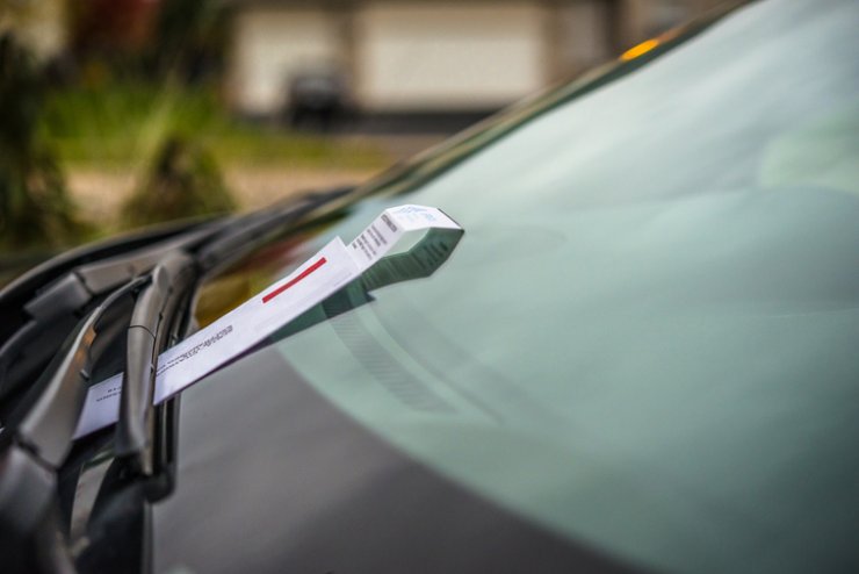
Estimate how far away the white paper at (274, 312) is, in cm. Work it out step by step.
Endpoints: (86, 397), (454, 220)
Actual size: about 38.5 cm
Size in the image = sqrt((454 - 86)^2 + (397 - 220)^2) = 408 px
Focal length: about 960 px
Depth = focal length * actual size / size in the image = 960 * 38.5 / 408 = 90.6 cm
